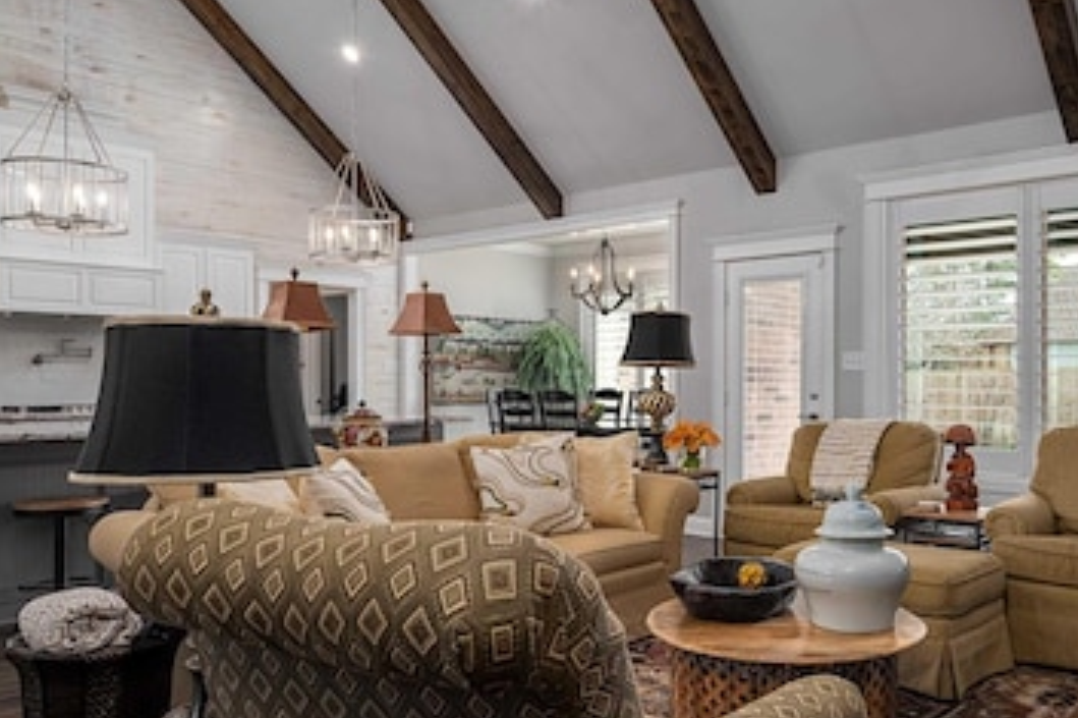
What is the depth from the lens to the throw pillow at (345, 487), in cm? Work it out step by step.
Edges: (300, 497), (389, 512)
Real size across the view ≈ 31.2 cm
Size in pixels = √((389 − 300)² + (512 − 497)²) = 90 px
Focal length ≈ 960 px
Distance = focal length × real size / size in pixels = 960 × 31.2 / 90 = 332.8 cm
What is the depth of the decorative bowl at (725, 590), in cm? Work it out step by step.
Edges: (670, 585), (795, 585)
Real size across the view ≈ 36.5 cm
Size in pixels = 795 − 670 = 125 px
Distance = focal length × real size / size in pixels = 960 × 36.5 / 125 = 280.3 cm
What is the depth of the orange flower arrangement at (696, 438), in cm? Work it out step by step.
Edges: (664, 435), (721, 440)
Real size across the view ≈ 31.9 cm
Size in pixels = √((721 − 664)² + (440 − 435)²) = 57 px
Distance = focal length × real size / size in pixels = 960 × 31.9 / 57 = 537.3 cm
